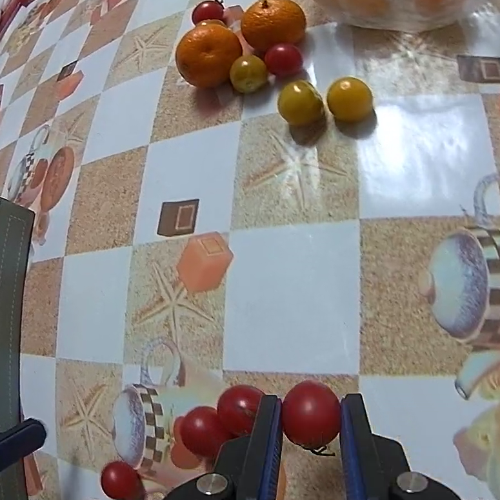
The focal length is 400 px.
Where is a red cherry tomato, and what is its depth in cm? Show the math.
Location: (309, 404)
Edges: (310, 380), (310, 449)
Size in pixels = 449 − 380 = 69 px
Real size ≈ 2.1 cm
Depth = focal length × real size / size in pixels = 400 × 2.1 / 69 = 12.2 cm
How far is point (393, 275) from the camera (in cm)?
16.1
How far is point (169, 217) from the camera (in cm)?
20.0
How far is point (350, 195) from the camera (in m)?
0.171
